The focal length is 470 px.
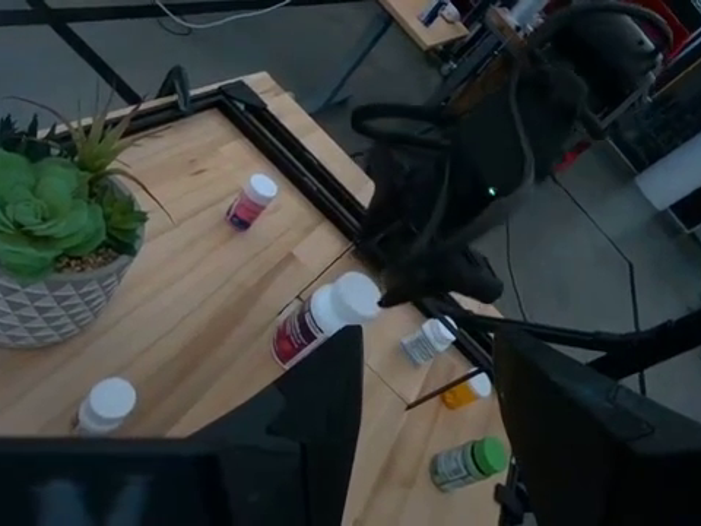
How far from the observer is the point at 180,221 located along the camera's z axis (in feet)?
2.016

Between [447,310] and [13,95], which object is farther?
[13,95]

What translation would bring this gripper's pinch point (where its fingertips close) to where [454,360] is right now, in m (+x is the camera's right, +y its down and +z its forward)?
(0.159, 0.145, 0.681)

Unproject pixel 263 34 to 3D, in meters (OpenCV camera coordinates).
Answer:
(-0.484, -1.288, 2.715)

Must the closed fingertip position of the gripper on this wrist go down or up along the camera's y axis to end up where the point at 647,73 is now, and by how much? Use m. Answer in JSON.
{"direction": "up", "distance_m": 0.150}

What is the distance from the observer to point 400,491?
58.4 cm

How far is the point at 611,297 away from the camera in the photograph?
3933 millimetres

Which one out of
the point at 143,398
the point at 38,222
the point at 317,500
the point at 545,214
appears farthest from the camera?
the point at 545,214

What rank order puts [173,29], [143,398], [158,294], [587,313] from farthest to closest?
1. [587,313]
2. [173,29]
3. [158,294]
4. [143,398]

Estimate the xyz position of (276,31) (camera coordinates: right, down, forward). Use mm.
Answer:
(-426, -1356, 2816)

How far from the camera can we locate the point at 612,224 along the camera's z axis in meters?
4.879

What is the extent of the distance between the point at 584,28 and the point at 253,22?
2763mm

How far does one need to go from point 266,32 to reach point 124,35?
91.7cm

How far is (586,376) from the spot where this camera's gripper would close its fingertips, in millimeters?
39

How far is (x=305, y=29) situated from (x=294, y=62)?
0.456 m

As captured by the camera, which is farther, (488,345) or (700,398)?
(700,398)

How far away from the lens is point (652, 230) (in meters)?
5.308

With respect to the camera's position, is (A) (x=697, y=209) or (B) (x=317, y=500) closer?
(B) (x=317, y=500)

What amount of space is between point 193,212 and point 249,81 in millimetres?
337

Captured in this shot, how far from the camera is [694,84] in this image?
4737 mm

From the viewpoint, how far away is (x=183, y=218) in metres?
0.619

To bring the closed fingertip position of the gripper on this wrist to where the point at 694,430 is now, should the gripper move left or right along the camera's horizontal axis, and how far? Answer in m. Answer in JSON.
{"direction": "right", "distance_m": 0.026}

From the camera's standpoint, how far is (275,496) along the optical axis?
4.7 cm

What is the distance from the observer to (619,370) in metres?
0.689

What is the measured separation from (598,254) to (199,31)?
3791mm

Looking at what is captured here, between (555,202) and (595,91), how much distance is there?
4.466 metres

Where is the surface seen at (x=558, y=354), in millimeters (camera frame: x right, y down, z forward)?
(39, 17, 84)
